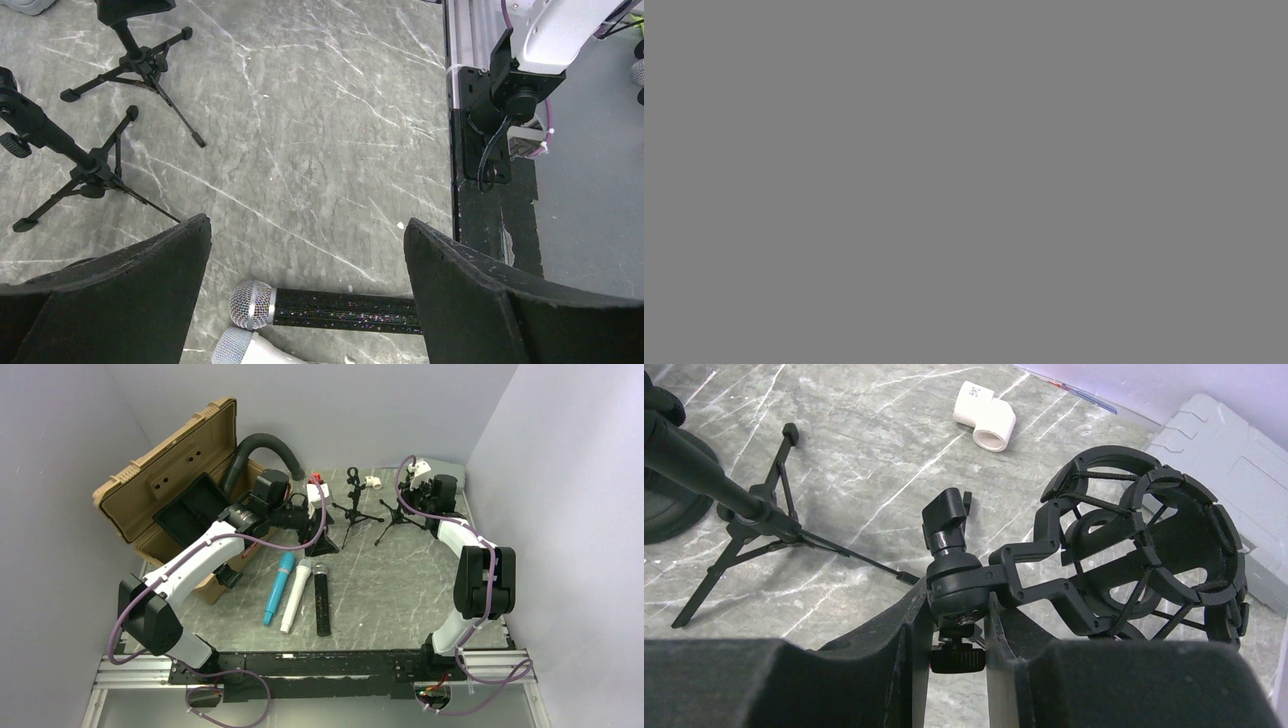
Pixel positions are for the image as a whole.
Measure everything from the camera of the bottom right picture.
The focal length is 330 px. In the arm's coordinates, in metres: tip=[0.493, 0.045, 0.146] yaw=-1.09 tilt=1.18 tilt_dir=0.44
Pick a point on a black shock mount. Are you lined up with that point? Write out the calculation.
Black shock mount: pixel (1145, 546)
Where the gripper would land if it went straight down: (959, 585)
Error right in the image ≈ 0.062 m
Error up in the image ≈ 0.006 m
Image right, in the arm's axes = (cos(yaw), sin(yaw)) = (cos(-1.09), sin(-1.09)) = (0.462, -0.887)
Image up, in the arm's axes = (-sin(yaw), cos(yaw)) = (0.887, 0.462)
Move = error right * image right + error up * image up = 0.062 * (0.462, -0.887) + 0.006 * (0.887, 0.462) = (0.034, -0.052) m
New position = tip + move = (0.493, 0.045) + (0.034, -0.052) = (0.527, -0.007) m
Length of the move = sqrt(0.034^2 + (-0.052)^2) = 0.062 m
Lined up (within 0.02 m)? 0.062 >= 0.02, so no
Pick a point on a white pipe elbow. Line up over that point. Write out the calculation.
White pipe elbow: pixel (986, 414)
Where the gripper would land if it went straight down: (959, 585)
Error right in the image ≈ 0.029 m
Error up in the image ≈ 0.178 m
Image right, in the arm's axes = (cos(yaw), sin(yaw)) = (cos(-1.09), sin(-1.09)) = (0.462, -0.887)
Image up, in the arm's axes = (-sin(yaw), cos(yaw)) = (0.887, 0.462)
Move = error right * image right + error up * image up = 0.029 * (0.462, -0.887) + 0.178 * (0.887, 0.462) = (0.171, 0.057) m
New position = tip + move = (0.493, 0.045) + (0.171, 0.057) = (0.664, 0.102) m
Length of the move = sqrt(0.171^2 + 0.057^2) = 0.180 m
Lined up before the move (within 0.02 m)? 0.180 >= 0.02, so no
